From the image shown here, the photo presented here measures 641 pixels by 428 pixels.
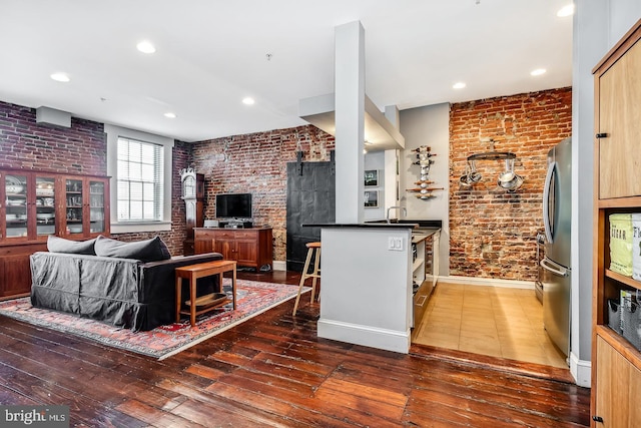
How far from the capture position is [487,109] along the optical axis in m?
4.82

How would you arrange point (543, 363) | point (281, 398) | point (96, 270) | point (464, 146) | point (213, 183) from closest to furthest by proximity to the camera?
1. point (281, 398)
2. point (543, 363)
3. point (96, 270)
4. point (464, 146)
5. point (213, 183)

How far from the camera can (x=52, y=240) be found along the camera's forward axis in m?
3.88

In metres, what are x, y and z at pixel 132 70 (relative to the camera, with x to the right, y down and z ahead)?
(-2.26, -1.72, 3.79)

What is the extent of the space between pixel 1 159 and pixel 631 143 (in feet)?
22.5

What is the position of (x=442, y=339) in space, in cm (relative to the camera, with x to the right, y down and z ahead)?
(111, 114, 286)

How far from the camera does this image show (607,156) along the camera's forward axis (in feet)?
4.44

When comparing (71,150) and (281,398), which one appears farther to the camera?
(71,150)

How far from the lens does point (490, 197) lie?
4.83m

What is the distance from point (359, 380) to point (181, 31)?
3361 millimetres

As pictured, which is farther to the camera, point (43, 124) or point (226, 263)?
point (43, 124)

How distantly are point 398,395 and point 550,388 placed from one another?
102 cm

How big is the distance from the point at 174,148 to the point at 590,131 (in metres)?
7.36

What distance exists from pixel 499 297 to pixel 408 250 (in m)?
2.49

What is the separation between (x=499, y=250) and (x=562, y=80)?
2.44m

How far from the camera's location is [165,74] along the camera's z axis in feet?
12.8

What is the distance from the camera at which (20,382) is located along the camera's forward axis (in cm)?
211

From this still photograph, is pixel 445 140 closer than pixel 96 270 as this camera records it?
No

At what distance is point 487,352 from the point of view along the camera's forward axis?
259 cm

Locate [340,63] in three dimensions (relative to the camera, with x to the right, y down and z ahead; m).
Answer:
(0.18, -1.39, 2.90)

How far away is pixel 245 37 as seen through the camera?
10.1ft

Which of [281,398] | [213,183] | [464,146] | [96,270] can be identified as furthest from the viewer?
[213,183]

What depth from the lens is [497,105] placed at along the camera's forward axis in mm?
4762
